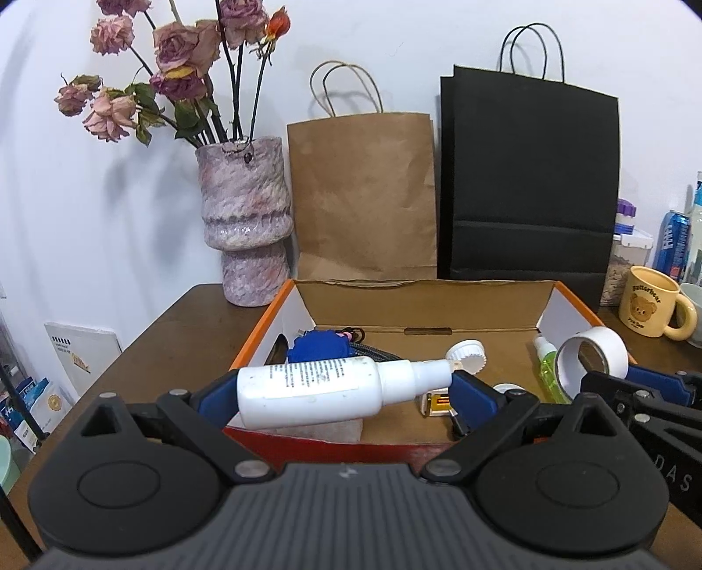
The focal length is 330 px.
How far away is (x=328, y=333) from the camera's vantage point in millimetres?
274

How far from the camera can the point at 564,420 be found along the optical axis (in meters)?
0.071

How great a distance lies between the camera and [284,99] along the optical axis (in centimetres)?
44.5

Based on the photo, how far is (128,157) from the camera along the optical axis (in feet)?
1.660

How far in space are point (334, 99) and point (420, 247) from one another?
10.37 inches

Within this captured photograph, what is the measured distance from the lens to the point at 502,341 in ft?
1.190

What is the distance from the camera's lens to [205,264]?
58.6 centimetres

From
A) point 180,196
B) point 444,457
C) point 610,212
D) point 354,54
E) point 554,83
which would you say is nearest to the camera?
point 444,457

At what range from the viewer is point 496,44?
36.2cm

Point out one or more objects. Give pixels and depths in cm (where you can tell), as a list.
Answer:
- blue-capped jar (318, 346): 26.1 cm
- white spray bottle (325, 390): 12.5 cm
- tape roll (592, 357)
- white cap (467, 353): 29.2 cm

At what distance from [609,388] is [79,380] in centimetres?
132.7

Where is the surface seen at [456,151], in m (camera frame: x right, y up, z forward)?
(0.129, 0.170, 0.355)

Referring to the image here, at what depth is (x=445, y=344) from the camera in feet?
1.213

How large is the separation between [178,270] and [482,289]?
557 millimetres

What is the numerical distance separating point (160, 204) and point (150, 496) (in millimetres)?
635

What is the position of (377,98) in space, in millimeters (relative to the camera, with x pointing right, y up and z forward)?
(41, 293, 432)

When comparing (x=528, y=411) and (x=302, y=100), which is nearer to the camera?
(x=528, y=411)

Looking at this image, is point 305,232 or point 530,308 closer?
point 530,308
